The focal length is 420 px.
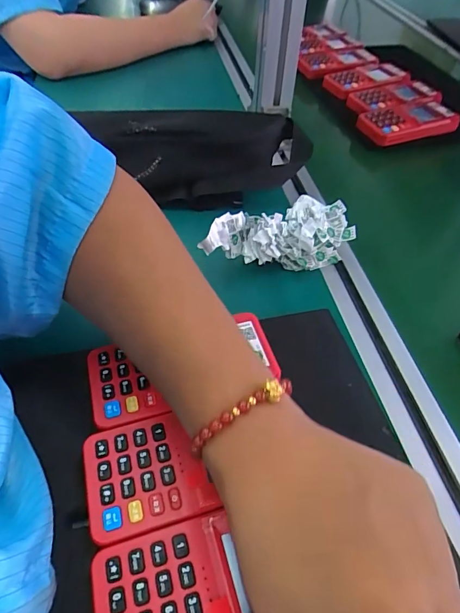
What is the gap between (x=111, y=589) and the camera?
196 mm

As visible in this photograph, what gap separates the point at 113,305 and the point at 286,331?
15.7cm

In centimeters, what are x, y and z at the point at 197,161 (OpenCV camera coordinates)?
(-3.3, -14.6, 41.8)

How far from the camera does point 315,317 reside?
33.6 cm

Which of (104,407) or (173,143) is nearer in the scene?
(104,407)

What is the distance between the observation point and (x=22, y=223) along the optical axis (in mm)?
205

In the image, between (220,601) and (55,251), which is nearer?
(220,601)

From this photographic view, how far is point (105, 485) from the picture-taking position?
22.7 centimetres

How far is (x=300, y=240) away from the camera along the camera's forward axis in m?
0.357

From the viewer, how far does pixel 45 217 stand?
222 mm

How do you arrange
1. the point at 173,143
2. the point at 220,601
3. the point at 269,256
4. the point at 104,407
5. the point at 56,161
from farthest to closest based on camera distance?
1. the point at 173,143
2. the point at 269,256
3. the point at 104,407
4. the point at 56,161
5. the point at 220,601

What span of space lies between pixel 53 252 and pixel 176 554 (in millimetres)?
169

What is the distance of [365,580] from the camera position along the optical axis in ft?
0.461

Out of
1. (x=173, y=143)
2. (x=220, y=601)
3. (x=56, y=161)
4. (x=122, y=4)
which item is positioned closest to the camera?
(x=220, y=601)

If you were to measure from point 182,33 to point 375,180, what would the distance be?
1.335 ft

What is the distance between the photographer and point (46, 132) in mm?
213

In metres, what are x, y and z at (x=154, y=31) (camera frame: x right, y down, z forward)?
(-0.125, -0.454, 0.686)

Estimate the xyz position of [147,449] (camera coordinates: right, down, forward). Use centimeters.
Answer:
(-4.8, 8.2, 23.9)

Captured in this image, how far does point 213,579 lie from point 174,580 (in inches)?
0.74

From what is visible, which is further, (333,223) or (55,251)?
(333,223)

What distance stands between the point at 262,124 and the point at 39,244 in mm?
297

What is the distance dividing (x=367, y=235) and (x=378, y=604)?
71.3cm

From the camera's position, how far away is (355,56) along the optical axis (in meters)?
0.650
